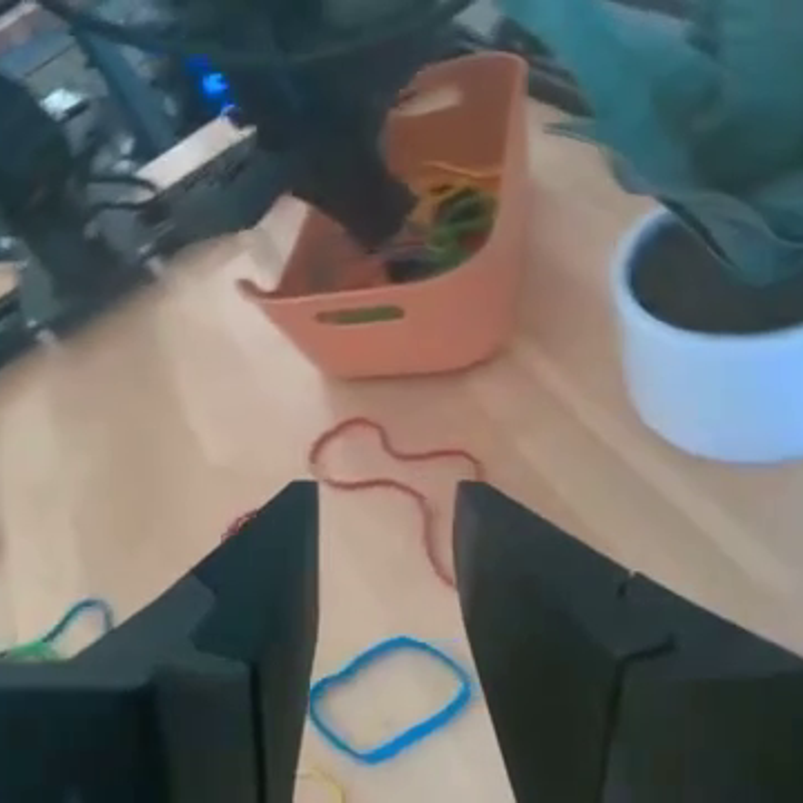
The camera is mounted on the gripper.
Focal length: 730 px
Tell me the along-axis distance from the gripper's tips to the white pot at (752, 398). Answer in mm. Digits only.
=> 159
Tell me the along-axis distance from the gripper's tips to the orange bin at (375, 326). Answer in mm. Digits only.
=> 261
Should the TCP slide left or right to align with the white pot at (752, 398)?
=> right
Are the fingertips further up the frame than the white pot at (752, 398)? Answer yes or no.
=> no
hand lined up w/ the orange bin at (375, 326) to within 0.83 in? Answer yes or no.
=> no
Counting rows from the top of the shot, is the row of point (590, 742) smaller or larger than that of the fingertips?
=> larger
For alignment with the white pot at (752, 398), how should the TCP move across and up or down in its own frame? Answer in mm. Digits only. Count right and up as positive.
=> [151, -40]
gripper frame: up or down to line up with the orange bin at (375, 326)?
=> down
